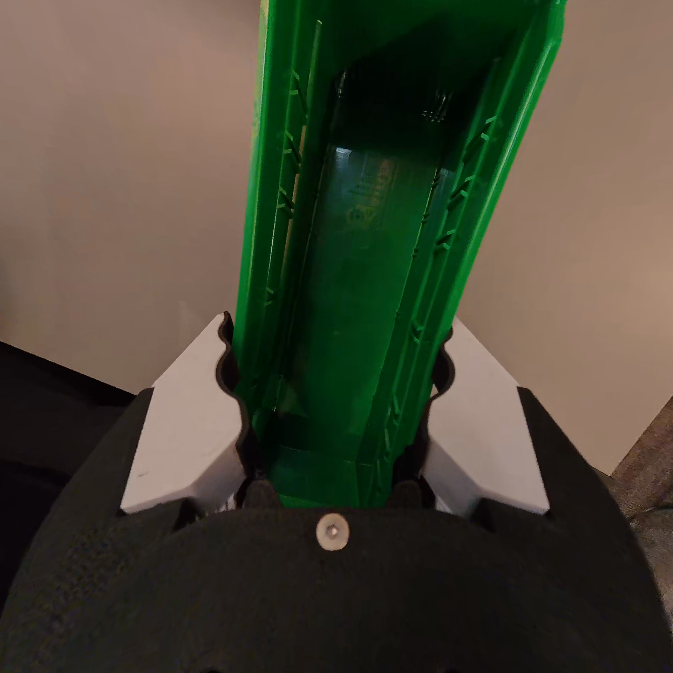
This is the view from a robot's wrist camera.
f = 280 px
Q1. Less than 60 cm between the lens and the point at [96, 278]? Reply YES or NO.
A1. YES

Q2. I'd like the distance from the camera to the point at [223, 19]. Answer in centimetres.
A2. It's about 25.3 cm away.

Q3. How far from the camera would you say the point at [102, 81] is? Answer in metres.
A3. The depth is 0.269 m.

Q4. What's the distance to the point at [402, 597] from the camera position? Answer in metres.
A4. I'd estimate 0.042 m.

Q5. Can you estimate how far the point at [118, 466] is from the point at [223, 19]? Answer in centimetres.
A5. Just about 37.0 cm.

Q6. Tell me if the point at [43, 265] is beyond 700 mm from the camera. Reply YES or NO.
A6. NO

